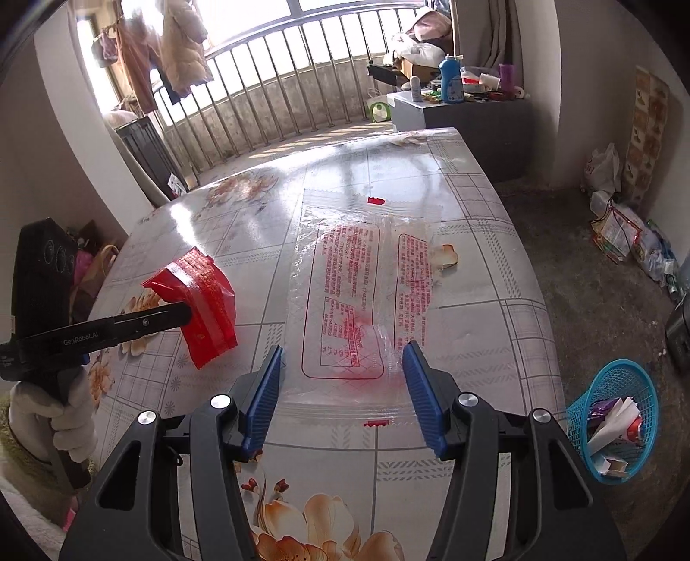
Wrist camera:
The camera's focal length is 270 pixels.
which farther the balcony railing at (276, 108) vs the spot at pixel (163, 384): balcony railing at (276, 108)
the spot at pixel (363, 263) or the spot at pixel (497, 183) in front: spot at pixel (363, 263)
depth to the spot at pixel (218, 75) (millimetres): 1510
proximity winner the spot at pixel (239, 344) vs the spot at pixel (281, 417): spot at pixel (281, 417)
the spot at pixel (532, 280) distance from lens (millimetres): 194
Euclidean distance the spot at pixel (532, 280) to the balcony railing at (276, 108) (millimetres): 2360
